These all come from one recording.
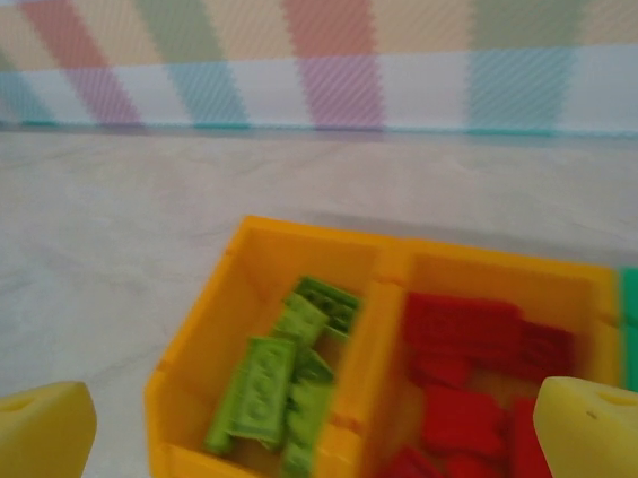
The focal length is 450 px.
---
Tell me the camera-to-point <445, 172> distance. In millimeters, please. 429 millimeters
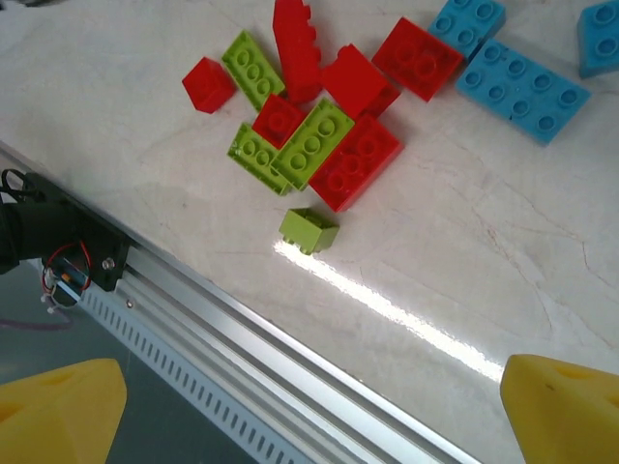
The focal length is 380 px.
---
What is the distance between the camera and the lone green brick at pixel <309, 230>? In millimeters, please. 269 millimeters
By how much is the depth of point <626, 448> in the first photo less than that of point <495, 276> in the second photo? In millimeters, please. 175 millimeters
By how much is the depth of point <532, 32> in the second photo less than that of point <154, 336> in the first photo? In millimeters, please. 154 millimeters
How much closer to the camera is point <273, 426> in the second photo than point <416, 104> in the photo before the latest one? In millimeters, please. 134 millimeters
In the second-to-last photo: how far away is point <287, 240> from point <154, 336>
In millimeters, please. 156 millimeters
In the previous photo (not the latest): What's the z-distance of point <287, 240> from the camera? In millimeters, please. 321 millimeters
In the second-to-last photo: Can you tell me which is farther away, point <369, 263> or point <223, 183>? point <223, 183>
